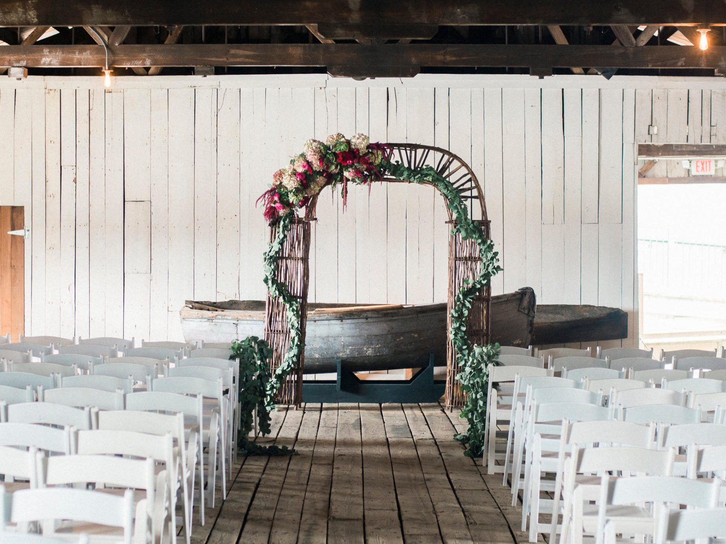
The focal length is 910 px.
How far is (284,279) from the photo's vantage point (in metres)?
8.80

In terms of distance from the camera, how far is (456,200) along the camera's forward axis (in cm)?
894

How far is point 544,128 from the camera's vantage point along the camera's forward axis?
13299mm

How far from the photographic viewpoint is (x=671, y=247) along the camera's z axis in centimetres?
2276

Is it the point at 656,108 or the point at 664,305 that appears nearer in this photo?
the point at 656,108

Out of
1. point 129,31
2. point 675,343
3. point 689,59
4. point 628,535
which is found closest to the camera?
point 628,535

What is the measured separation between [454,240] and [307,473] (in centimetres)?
328

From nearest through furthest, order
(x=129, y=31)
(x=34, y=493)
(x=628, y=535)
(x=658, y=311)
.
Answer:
(x=34, y=493) → (x=628, y=535) → (x=129, y=31) → (x=658, y=311)

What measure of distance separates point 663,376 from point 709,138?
7.82 metres

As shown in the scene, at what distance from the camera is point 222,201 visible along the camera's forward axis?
13.4m

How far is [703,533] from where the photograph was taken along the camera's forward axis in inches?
110

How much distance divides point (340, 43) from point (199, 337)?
12.6 feet

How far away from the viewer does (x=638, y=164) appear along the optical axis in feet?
57.1

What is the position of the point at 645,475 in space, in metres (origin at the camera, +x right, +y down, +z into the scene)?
(1.18, 0.85, 3.79)

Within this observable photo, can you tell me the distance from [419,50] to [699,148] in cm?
636

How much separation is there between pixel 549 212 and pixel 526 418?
323 inches

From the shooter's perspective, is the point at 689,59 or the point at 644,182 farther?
the point at 644,182

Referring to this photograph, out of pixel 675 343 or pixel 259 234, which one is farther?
pixel 675 343

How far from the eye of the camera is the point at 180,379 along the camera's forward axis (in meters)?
5.78

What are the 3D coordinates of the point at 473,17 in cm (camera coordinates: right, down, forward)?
(99, -227, 809)

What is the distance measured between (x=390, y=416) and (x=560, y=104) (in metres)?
6.23

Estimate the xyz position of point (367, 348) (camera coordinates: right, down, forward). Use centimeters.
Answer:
(5, 81, 961)

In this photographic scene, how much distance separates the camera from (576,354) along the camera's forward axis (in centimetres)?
916
